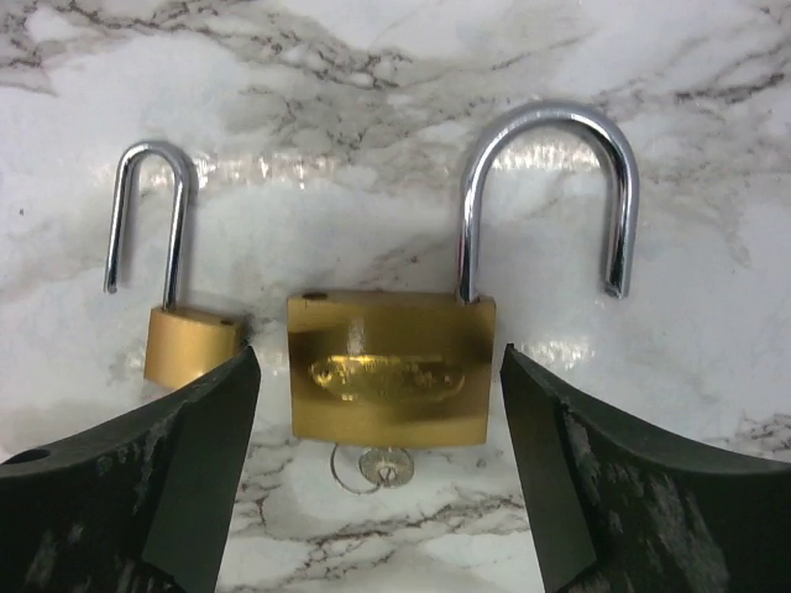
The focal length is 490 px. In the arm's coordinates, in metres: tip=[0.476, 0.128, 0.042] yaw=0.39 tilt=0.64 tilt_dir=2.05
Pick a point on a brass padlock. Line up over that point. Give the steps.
Brass padlock: at (190, 340)
Where the gripper would land: (380, 356)
Offset right in the image: about -0.063 m
Offset up in the image: about 0.003 m
Image right, in the arm's axes = (cos(yaw), sin(yaw)) = (cos(0.39), sin(0.39)) = (0.925, 0.380)
Image up, in the arm's axes = (-sin(yaw), cos(yaw)) = (-0.380, 0.925)
Move = offset right * image right + offset up * image up = -0.063 * (0.925, 0.380) + 0.003 * (-0.380, 0.925) = (-0.059, -0.021) m
Target = tip + move = (0.476, 0.128) + (-0.059, -0.021) = (0.417, 0.107) m
Distance to move = sqrt((-0.059)^2 + (-0.021)^2) = 0.063 m
Lined up before the move (within 0.02 m)? 0.063 >= 0.02, so no
